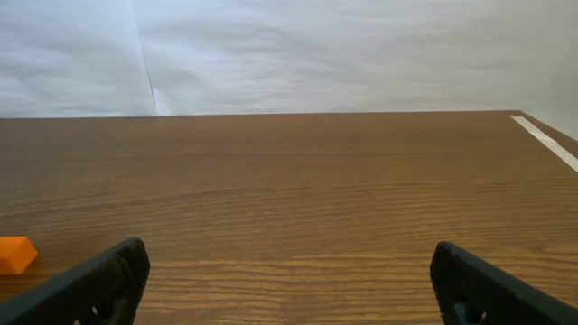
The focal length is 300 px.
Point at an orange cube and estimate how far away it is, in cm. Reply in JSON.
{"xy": [16, 255], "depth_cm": 29.2}
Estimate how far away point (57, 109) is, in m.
0.607
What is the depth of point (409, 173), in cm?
44.5
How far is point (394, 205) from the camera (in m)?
0.384
